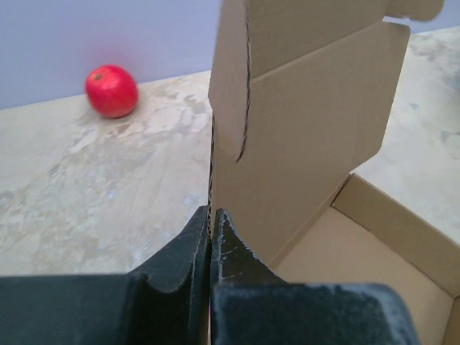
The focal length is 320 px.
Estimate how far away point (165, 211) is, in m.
0.42
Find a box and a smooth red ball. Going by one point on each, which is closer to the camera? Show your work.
Box: at (308, 59), depth ≈ 18.4 cm
Smooth red ball: at (111, 91), depth ≈ 45.9 cm
Comparison: 18.4 < 45.9
Closer to the camera: box
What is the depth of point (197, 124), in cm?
50.5
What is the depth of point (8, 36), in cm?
42.6
